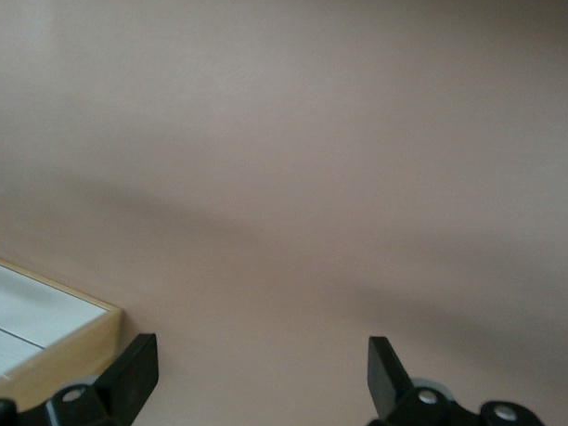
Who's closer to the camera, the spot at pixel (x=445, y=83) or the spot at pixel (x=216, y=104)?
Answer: The spot at pixel (x=445, y=83) is in front.
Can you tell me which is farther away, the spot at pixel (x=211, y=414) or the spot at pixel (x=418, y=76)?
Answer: It would be the spot at pixel (x=211, y=414).
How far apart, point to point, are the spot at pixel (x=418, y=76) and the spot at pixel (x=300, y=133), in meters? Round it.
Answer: Estimated: 0.13 meters.
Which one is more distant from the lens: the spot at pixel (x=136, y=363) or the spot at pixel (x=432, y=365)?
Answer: The spot at pixel (x=432, y=365) is more distant.
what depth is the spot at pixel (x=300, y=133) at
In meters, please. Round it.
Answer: Estimated at 0.40 meters.
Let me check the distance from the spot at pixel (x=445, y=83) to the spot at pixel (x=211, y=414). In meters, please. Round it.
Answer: It's about 0.50 meters.
